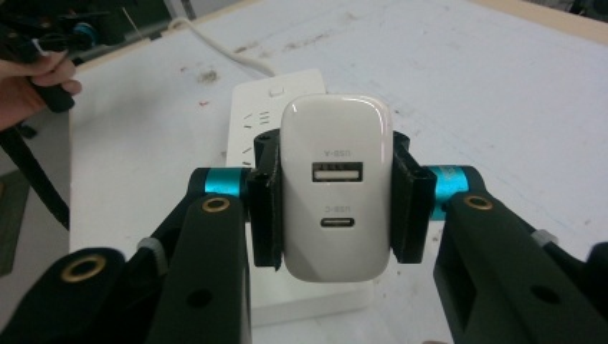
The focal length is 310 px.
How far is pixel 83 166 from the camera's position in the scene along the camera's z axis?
31.1 cm

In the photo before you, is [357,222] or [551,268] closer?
[551,268]

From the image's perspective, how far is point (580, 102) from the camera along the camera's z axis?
0.254 metres

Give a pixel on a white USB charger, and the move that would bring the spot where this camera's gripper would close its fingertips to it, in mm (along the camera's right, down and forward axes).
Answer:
(337, 191), offset (1, -1, -19)

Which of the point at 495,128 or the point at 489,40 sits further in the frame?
the point at 489,40

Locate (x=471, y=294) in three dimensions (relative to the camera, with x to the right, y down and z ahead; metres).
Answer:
(0.036, 0.026, 0.066)

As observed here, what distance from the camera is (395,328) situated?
0.170 metres

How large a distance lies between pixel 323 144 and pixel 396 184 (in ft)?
0.081

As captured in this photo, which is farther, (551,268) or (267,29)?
(267,29)

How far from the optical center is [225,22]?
19.15 inches

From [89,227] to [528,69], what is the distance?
41.6 centimetres

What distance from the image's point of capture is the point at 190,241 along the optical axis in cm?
6.2

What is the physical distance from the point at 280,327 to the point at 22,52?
268 mm

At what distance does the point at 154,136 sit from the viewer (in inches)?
12.69

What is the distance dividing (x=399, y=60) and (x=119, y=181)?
1.005ft

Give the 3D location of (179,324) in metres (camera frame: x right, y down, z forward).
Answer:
(-0.018, 0.022, 0.045)

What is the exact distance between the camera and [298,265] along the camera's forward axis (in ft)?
0.317

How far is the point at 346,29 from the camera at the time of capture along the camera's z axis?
0.403 m
